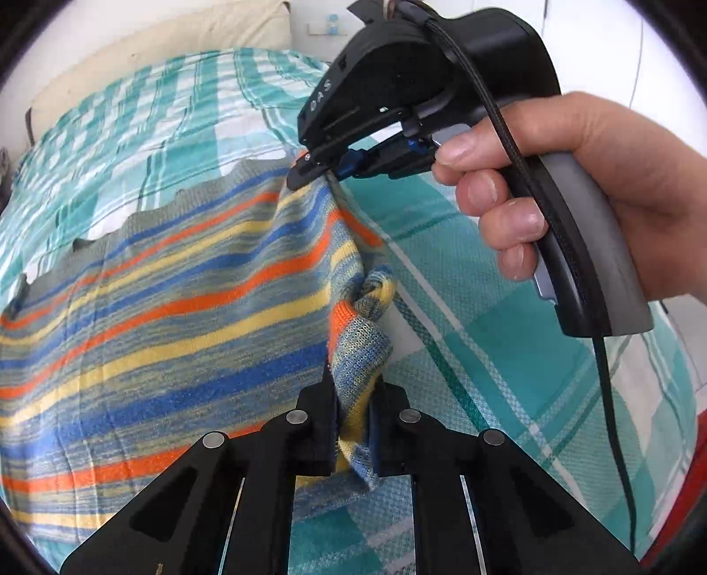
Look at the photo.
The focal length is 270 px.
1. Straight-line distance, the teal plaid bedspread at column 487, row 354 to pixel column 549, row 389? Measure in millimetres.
47 mm.
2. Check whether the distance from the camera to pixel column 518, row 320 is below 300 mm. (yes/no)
Yes.
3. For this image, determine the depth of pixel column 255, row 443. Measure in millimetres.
70 mm.
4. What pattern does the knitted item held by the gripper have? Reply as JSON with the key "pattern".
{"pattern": "stripes"}
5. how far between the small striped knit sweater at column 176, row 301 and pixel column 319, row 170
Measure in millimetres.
125 mm.
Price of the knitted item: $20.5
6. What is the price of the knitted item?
The knitted item costs $20.5.
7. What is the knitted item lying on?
A plaid bed cover
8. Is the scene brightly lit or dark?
Brightly lit
